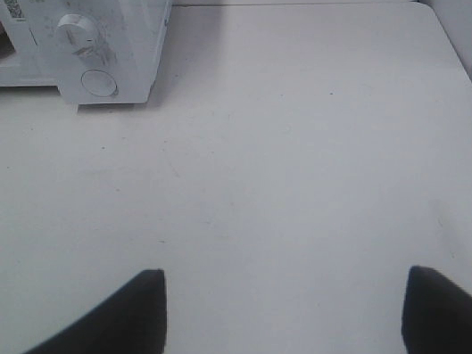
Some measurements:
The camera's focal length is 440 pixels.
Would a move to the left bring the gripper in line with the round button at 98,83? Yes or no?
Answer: Yes
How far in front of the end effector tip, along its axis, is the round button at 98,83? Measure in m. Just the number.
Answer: 0.399
